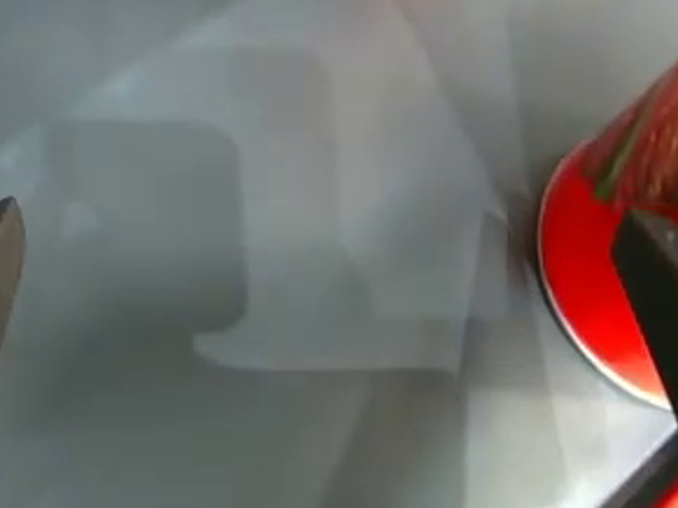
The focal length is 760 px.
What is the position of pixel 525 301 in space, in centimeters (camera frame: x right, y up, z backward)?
(3.9, -1.1, -16.7)

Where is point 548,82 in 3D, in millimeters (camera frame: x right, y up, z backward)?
(49, 40, -187)

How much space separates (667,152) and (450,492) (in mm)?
74

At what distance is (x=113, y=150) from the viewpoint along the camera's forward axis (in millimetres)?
166

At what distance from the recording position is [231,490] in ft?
0.48

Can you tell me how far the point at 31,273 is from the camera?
0.506 feet

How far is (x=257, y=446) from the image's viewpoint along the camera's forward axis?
14.9 cm

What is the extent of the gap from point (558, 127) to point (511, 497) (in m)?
0.09

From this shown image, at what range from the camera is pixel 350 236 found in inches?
6.57

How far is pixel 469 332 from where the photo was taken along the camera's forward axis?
0.536ft

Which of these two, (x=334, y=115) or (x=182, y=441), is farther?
(x=334, y=115)

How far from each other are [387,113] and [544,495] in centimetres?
8.9

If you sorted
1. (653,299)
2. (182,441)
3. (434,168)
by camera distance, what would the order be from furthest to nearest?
1. (434,168)
2. (182,441)
3. (653,299)

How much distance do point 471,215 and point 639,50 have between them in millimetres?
64

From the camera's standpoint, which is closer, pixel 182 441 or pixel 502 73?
pixel 182 441

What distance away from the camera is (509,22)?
0.19 metres

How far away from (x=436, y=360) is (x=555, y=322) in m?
0.03

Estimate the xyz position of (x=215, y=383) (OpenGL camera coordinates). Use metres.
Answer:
(-0.025, -0.026, -0.152)

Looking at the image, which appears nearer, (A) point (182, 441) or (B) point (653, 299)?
(B) point (653, 299)

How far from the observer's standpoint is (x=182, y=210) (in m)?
0.16

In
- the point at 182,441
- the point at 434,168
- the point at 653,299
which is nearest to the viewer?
the point at 653,299

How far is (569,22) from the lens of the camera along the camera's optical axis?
0.19 m

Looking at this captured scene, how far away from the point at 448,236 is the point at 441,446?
45mm
